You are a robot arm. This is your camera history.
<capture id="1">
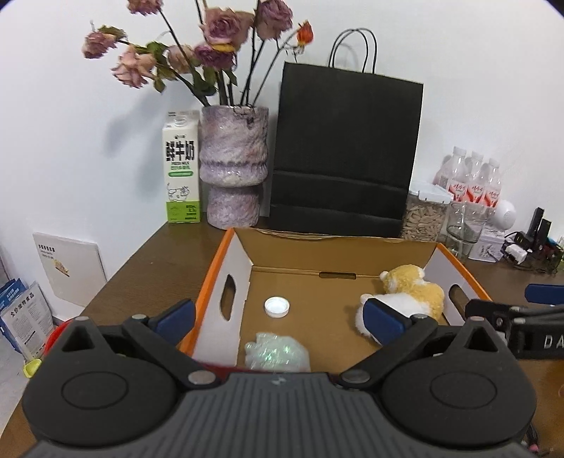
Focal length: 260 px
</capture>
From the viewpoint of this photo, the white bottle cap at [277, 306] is 32 cm away.
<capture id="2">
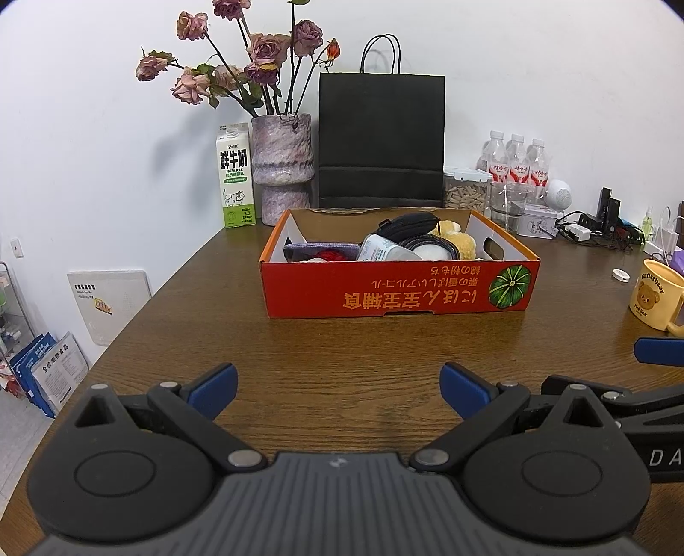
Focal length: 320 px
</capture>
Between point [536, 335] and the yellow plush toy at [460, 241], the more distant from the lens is the yellow plush toy at [460, 241].
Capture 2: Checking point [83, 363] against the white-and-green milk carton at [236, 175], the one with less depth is the white-and-green milk carton at [236, 175].
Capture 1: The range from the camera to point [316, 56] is 45 cm.
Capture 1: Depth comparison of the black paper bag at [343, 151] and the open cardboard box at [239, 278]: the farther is the black paper bag.
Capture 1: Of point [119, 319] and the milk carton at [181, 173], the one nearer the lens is point [119, 319].
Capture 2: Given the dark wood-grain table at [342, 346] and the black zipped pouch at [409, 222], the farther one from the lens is the black zipped pouch.
